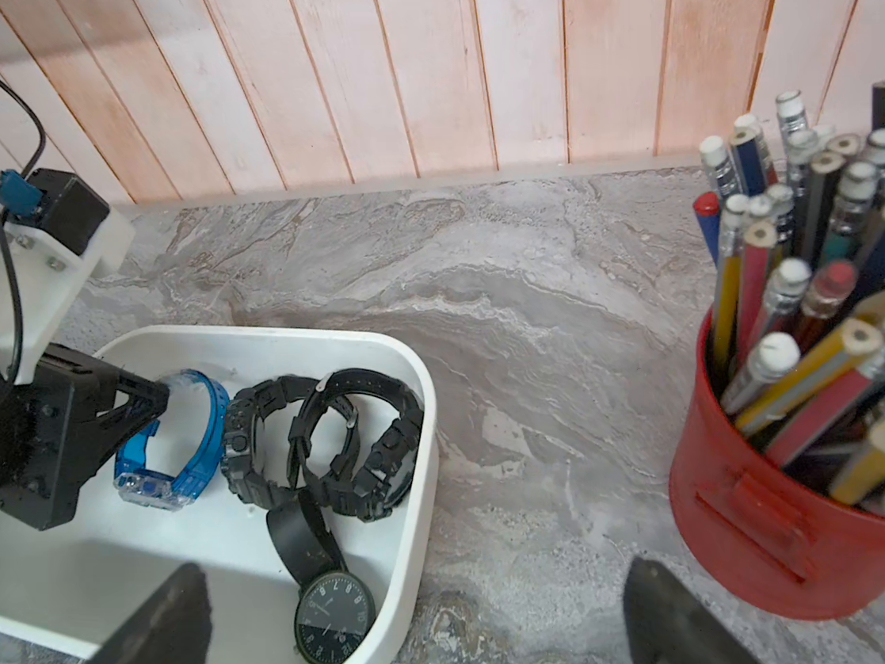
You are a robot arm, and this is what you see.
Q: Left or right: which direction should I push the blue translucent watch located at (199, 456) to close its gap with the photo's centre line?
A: right
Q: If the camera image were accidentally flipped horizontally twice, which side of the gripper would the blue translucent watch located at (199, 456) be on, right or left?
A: left
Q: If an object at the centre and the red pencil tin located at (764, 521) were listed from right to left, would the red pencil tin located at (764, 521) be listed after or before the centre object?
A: before
